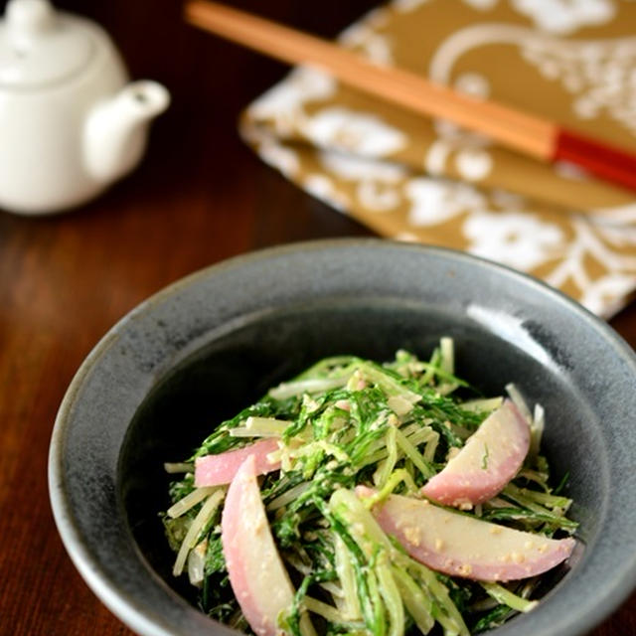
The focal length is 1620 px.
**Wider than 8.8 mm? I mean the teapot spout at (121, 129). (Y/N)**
Y

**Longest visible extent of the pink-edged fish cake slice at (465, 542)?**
Probably 5.2 cm.

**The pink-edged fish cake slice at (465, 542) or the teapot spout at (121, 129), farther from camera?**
That would be the teapot spout.

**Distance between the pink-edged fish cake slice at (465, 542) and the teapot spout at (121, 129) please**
About 23.0 cm apart.

